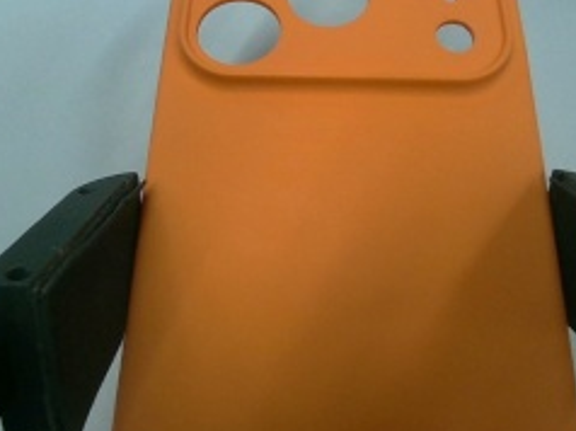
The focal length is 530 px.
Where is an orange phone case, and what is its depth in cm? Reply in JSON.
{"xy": [347, 323], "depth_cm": 8.0}
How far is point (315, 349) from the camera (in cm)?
7.8
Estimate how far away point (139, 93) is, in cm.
15.6
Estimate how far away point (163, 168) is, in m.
0.089
